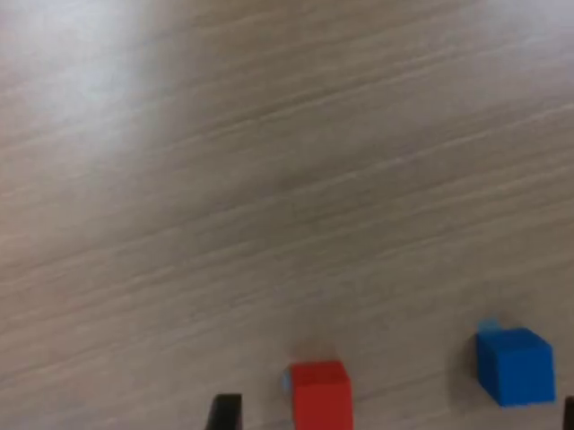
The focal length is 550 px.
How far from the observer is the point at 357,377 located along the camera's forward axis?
10.52 inches

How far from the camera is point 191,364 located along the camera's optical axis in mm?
263

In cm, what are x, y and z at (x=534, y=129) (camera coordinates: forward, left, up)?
(25.9, -11.6, 4.1)

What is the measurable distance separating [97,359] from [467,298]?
7.04 inches

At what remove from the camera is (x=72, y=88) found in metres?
0.249

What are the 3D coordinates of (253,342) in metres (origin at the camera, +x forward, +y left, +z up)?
(0.264, 0.016, -0.061)

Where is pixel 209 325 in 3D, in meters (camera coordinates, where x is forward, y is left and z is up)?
(0.262, 0.037, -0.052)

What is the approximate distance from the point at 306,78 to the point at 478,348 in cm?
15.2

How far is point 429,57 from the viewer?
0.254m

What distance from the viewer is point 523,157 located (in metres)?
0.260

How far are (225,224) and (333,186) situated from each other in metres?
0.054

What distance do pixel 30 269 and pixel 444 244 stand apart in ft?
0.637

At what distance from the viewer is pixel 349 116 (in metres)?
0.255

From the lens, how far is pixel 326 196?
0.847 ft

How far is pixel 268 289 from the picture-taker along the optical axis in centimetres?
26.1

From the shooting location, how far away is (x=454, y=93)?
10.07 inches

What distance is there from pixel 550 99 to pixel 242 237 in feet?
0.516

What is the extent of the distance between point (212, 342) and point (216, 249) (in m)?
0.045
